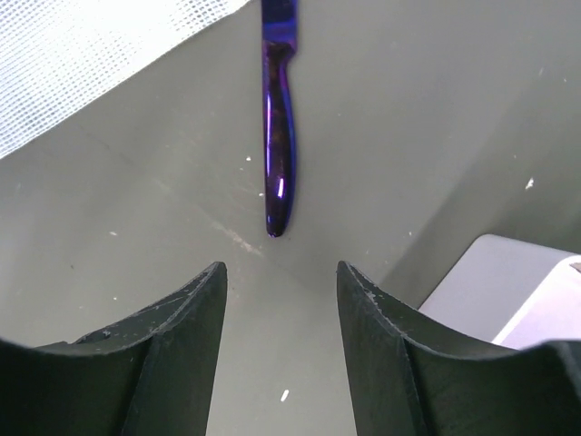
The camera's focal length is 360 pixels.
Operator: In this picture, how far from the camera is the surface at (317, 14)? (Unit: cm)
Robot: 19.0
Operator: Work out how far the surface at (478, 176) is from the surface at (556, 207). (Unit: cm)
Robot: 4.6
Operator: Give the depth of the surface at (556, 207) relative to the camera. (Unit: cm)
Robot: 19.4
Operator: Tell me the distance from the viewpoint to the surface at (33, 344). (Unit: cm)
Robot: 22.1
Operator: From the camera, how far is the surface at (74, 220)? (Unit: cm)
Robot: 21.1
Operator: The surface at (59, 366) and the surface at (478, 176): which is further from the camera?
Robot: surface at (478, 176)
